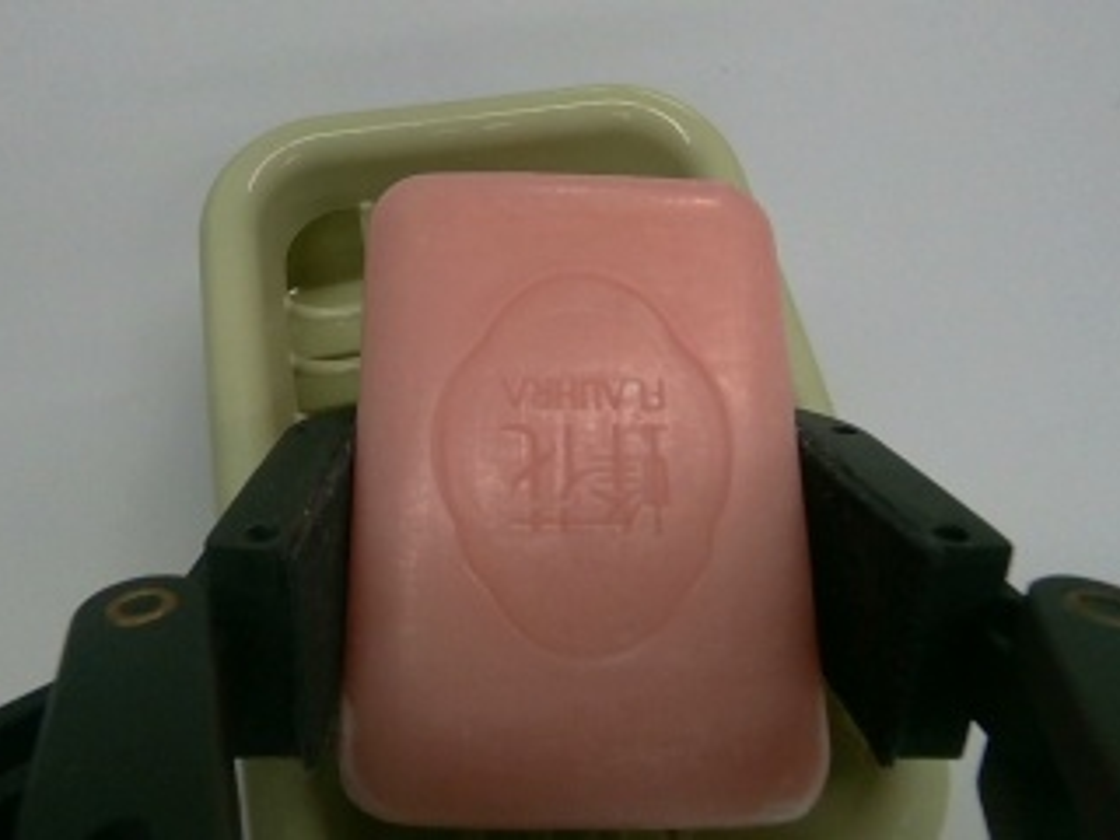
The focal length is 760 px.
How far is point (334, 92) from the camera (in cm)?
15.9
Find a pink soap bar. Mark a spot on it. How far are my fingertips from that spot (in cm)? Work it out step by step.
Where the fingertips would meet: pixel (551, 470), depth: about 11.4 cm
Pink soap bar: pixel (582, 691), depth: about 6.9 cm
Forward = object depth - fingertip depth = 6.9 - 11.4 = -4.5 cm
Right of the fingertips: about -0.1 cm
Down from the fingertips: about 1.7 cm
Straight-line distance = sqrt(forward^2 + right^2 + down^2) = sqrt((-4.5)^2 + (-0.1)^2 + 1.7^2) = 4.8 cm
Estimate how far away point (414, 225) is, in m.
0.08
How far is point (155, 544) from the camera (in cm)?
12.5
